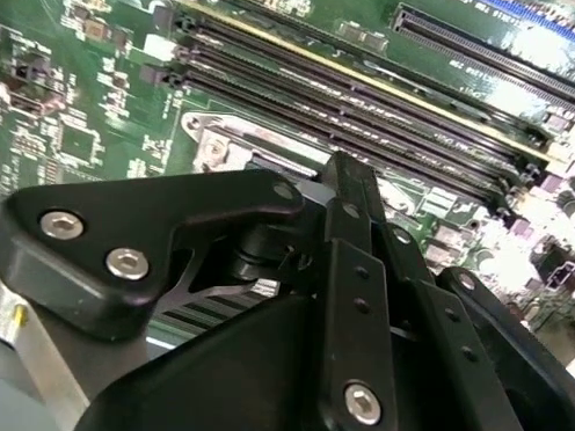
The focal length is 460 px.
The camera is separated from the spot at pixel x=428, y=292 by 99mm.
Going straight from the spot at pixel x=204, y=355 to the spot at pixel x=189, y=15 covers 128mm.
From the viewpoint of this photo, the spot at pixel x=503, y=240 is 198mm away.
Between the spot at pixel x=204, y=355 and the spot at pixel x=328, y=112, the more distant from the lens is the spot at pixel x=328, y=112.
Ranking the spot at pixel x=499, y=50 and the spot at pixel x=20, y=11 by depth, the farther comes out as the spot at pixel x=20, y=11.
In camera coordinates, the spot at pixel x=189, y=15 has a depth of 159mm.
